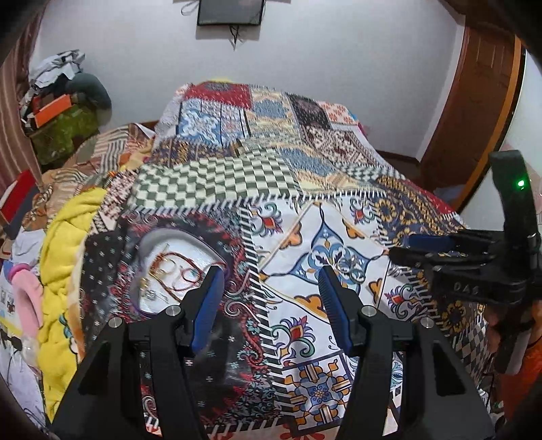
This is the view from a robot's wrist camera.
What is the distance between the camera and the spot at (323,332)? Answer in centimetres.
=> ~18.0 cm
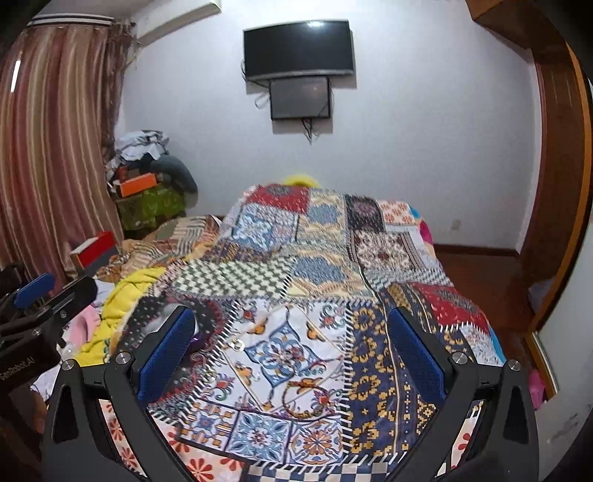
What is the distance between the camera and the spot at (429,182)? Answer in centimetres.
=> ~138.6 cm
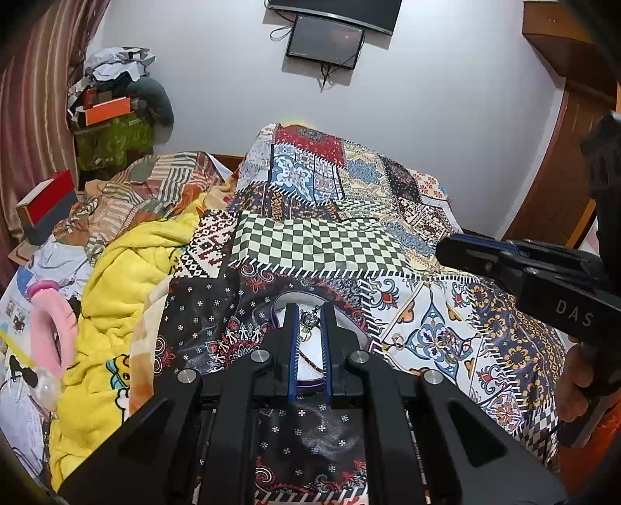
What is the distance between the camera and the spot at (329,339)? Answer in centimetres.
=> ~9.0 cm
